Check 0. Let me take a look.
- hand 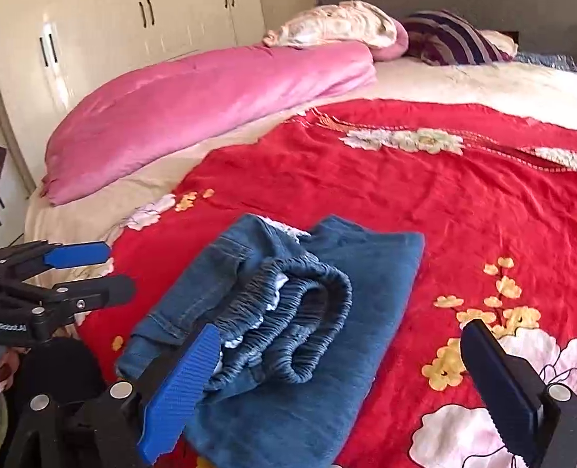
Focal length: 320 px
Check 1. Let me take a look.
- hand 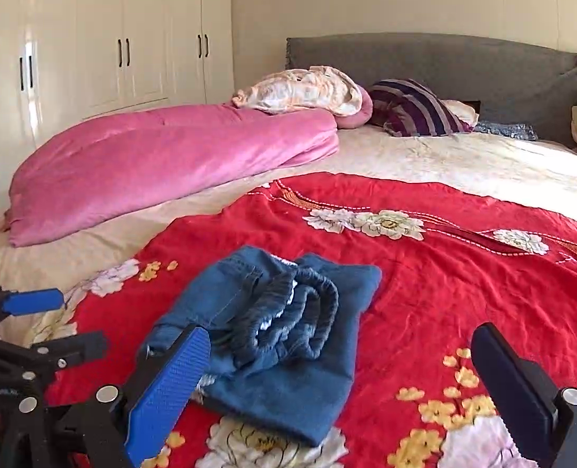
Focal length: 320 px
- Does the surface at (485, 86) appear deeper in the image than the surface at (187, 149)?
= Yes
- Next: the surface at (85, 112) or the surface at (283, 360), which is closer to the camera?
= surface at (283, 360)
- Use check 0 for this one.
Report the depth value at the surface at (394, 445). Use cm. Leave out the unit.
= 15.7
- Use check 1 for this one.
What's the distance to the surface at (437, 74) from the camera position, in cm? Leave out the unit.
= 172.6
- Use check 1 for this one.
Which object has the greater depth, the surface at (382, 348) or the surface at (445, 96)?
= surface at (445, 96)
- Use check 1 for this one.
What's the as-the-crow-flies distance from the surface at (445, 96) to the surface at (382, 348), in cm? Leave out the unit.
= 194.9
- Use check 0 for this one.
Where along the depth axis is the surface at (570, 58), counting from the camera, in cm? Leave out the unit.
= 106.6
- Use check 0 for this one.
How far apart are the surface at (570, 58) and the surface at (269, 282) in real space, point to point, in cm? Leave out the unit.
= 201.7
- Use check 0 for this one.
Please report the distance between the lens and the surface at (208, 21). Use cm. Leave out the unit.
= 224.1
